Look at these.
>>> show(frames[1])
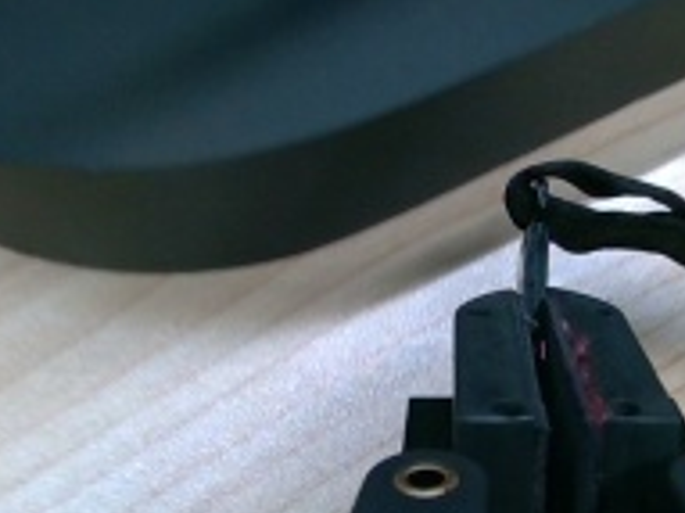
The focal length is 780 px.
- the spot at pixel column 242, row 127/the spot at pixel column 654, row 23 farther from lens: the spot at pixel column 242, row 127
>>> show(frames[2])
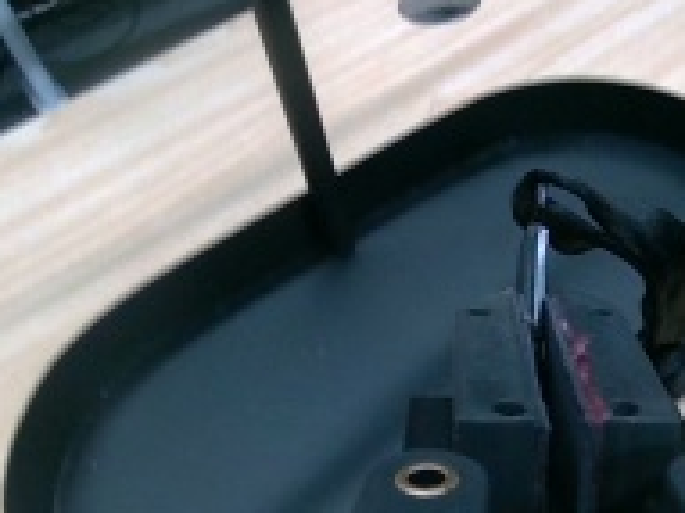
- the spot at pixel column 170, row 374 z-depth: 31 cm
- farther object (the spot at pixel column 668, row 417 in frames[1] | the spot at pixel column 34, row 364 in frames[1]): the spot at pixel column 34, row 364 in frames[1]
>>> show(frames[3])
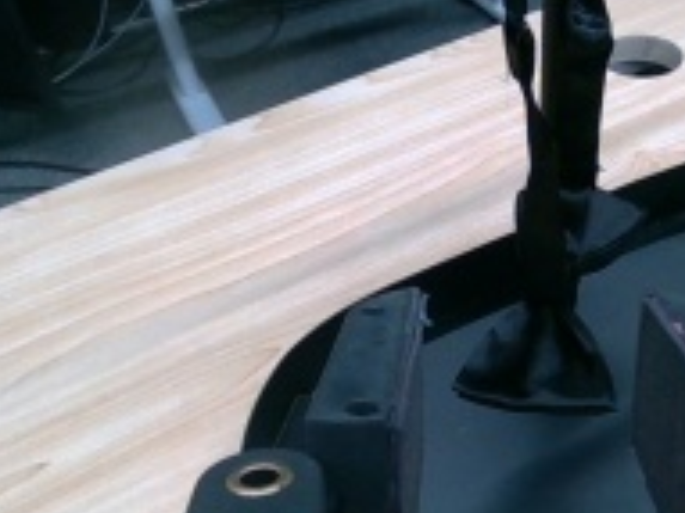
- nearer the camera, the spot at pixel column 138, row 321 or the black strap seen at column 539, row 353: the black strap seen at column 539, row 353
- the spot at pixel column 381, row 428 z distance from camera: 7 cm
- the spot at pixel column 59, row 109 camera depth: 175 cm
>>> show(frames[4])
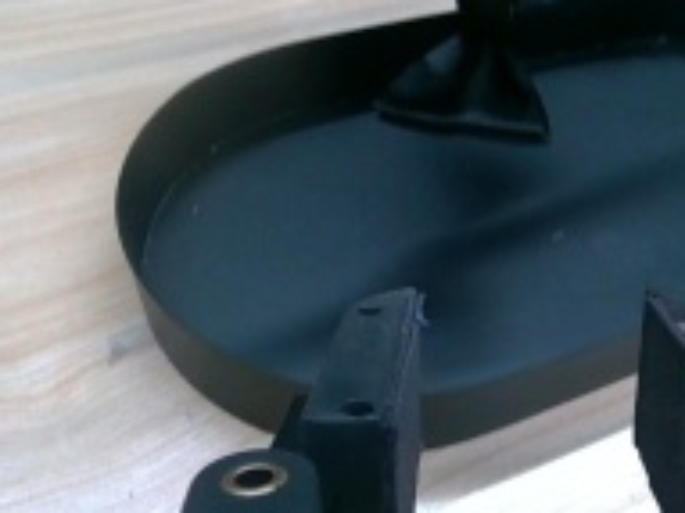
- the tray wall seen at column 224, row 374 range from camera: 20 cm
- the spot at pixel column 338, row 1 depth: 36 cm
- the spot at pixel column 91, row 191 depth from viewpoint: 28 cm
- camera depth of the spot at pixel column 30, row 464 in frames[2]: 27 cm
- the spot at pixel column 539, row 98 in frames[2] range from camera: 34 cm
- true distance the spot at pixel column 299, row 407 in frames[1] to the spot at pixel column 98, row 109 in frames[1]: 7 cm
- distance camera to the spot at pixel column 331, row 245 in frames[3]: 37 cm
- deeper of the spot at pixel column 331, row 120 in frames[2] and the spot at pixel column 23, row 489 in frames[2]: the spot at pixel column 331, row 120 in frames[2]
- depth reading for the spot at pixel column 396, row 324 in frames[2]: 30 cm
